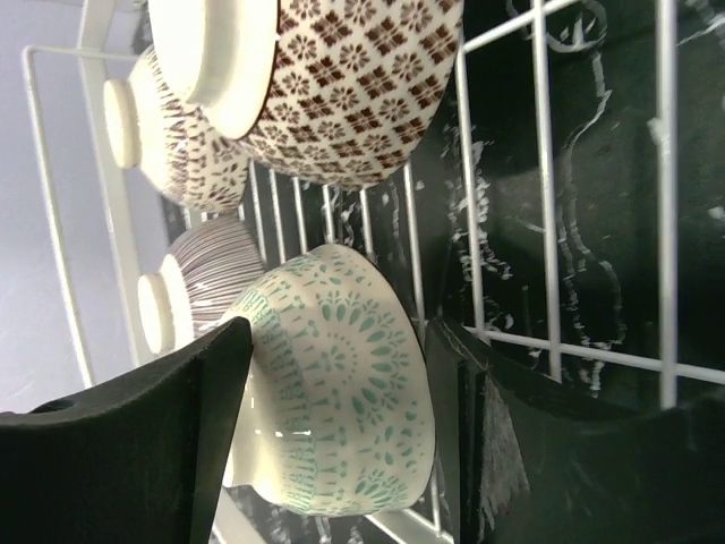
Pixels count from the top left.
green bowl visible? Reply YES or NO. -> YES
For this image, is the camera closer to the spot at pixel (677, 321) or not, when compared with the spot at pixel (182, 103)? Reply YES or NO. -> YES
